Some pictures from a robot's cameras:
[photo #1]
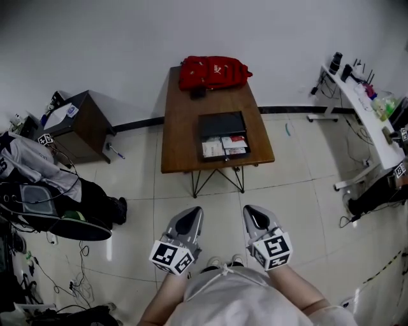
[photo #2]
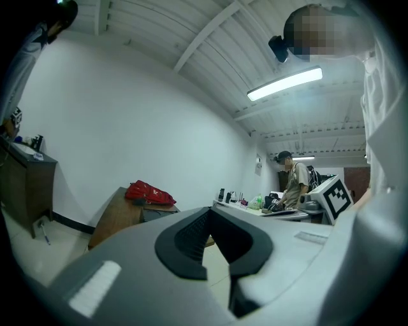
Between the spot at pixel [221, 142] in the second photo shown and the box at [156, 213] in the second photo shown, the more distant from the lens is the spot at pixel [221, 142] in the second photo shown.
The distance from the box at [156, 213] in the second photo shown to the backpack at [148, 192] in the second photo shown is 1.5 feet.
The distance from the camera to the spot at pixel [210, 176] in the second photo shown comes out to 5.8 feet.
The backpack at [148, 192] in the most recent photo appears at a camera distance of 2.8 feet.
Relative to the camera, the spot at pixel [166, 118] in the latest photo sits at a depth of 4.1 feet.
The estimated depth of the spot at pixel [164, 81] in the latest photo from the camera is 3.9 feet.
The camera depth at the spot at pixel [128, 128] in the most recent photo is 3.1 feet.
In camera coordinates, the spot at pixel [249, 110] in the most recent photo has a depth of 6.7 feet.
